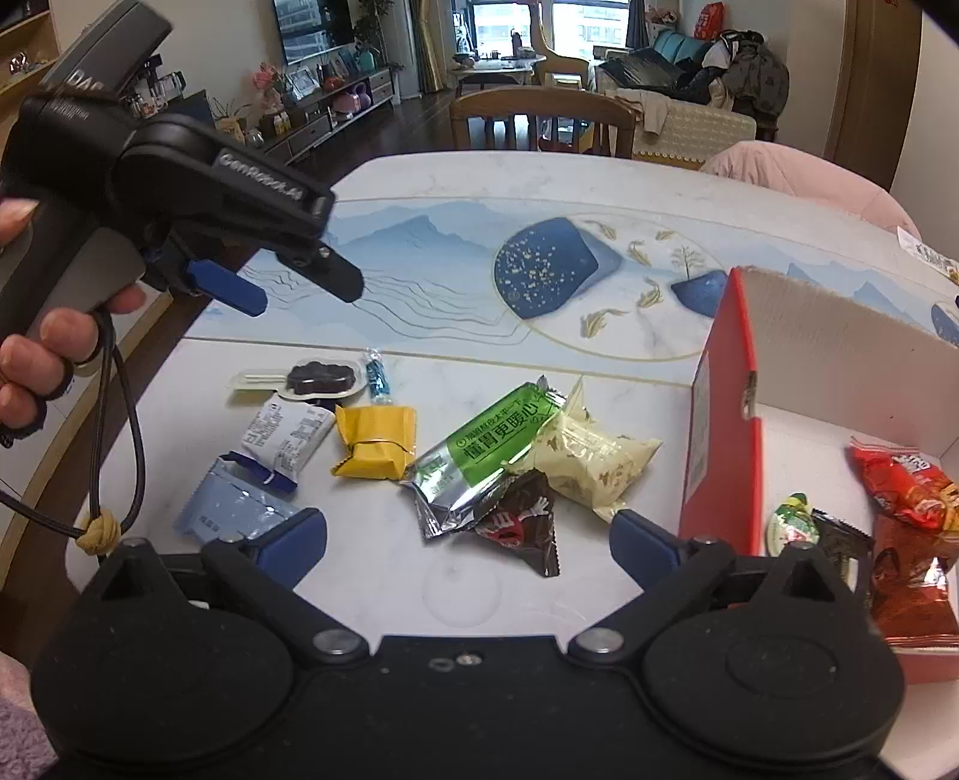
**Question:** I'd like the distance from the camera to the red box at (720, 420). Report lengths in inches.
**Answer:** Roughly 8.3 in.

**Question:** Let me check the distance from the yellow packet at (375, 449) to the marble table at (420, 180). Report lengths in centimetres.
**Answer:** Roughly 46.5 cm.

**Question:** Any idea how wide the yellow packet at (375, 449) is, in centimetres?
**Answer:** Roughly 4.9 cm.

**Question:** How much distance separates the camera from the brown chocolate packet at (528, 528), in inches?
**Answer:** Roughly 8.9 in.

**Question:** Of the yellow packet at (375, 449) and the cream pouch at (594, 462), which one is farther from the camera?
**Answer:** The yellow packet.

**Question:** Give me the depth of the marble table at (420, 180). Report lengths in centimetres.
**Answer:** Roughly 57.9 cm.

